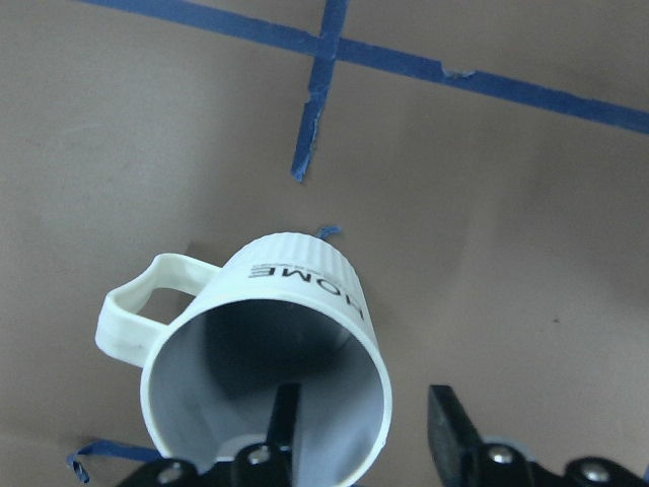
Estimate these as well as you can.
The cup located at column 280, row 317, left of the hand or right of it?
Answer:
Pretty sure it's left.
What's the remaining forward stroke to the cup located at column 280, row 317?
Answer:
Approx. 92mm.
